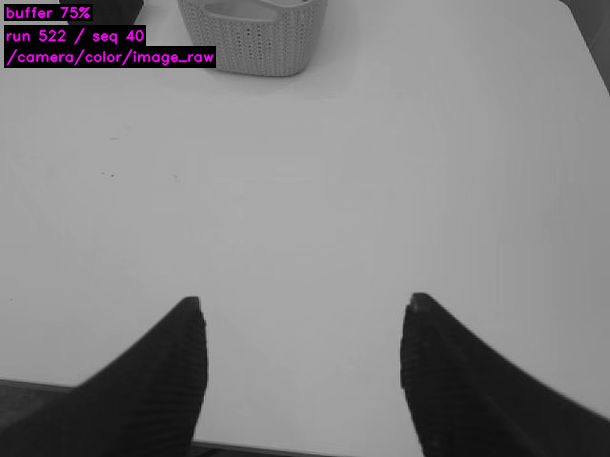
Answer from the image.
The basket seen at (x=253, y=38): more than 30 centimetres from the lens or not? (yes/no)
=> Yes.
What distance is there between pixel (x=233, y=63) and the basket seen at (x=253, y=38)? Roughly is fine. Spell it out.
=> Four centimetres.
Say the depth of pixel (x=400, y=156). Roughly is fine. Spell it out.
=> Forty-six centimetres.
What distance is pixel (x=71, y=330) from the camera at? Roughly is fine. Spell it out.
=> Thirty-four centimetres.
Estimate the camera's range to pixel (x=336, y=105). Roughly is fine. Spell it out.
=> Fifty centimetres.
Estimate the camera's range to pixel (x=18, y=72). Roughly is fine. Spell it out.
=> Fifty-two centimetres.
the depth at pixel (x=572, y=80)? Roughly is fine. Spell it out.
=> Fifty-three centimetres.
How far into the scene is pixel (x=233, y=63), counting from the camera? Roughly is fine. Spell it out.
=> Fifty-one centimetres.
